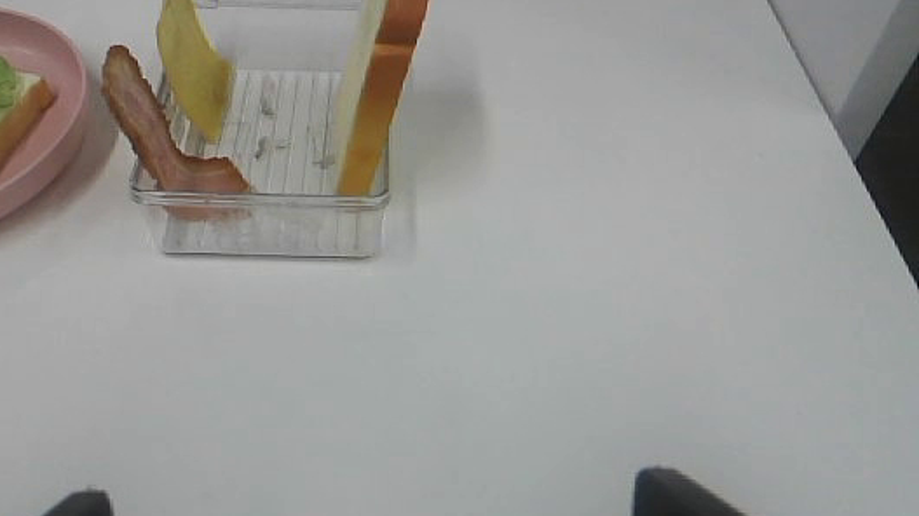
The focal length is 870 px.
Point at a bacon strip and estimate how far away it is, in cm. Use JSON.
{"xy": [135, 105], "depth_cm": 43.9}
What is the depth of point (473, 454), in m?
0.40
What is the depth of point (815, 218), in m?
0.49
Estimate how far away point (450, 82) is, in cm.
57.5
